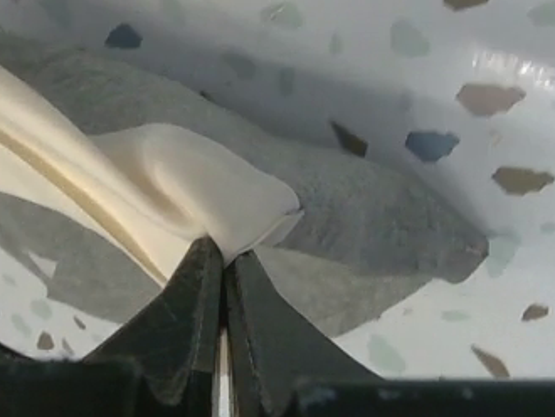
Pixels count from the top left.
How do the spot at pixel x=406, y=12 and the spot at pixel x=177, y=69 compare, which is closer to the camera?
spot at pixel x=406, y=12
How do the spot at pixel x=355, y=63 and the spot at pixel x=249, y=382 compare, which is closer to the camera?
spot at pixel x=249, y=382
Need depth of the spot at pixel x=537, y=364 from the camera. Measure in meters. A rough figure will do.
0.26
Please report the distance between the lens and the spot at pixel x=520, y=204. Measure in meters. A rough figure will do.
0.23
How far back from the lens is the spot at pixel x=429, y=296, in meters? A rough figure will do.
0.27
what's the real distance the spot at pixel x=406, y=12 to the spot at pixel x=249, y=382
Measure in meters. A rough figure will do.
0.18
